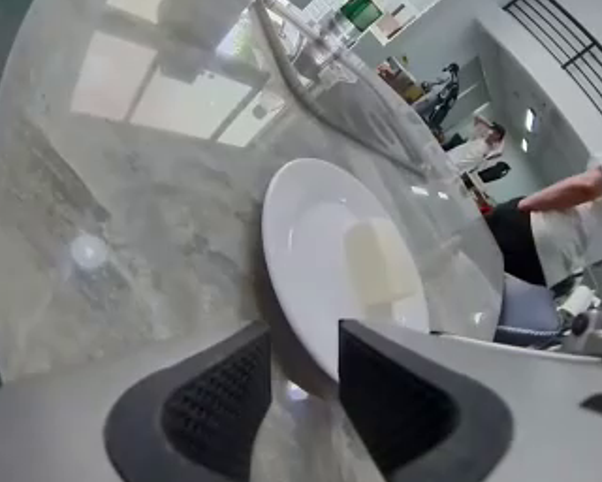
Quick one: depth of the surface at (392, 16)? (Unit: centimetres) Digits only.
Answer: 236.6
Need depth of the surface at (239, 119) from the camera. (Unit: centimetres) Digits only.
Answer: 16.3
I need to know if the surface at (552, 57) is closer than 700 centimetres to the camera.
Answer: yep
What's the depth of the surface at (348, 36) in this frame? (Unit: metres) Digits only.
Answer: 0.414
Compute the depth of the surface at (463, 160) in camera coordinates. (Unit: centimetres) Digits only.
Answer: 292.1
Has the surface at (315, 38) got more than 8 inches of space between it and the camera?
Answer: yep
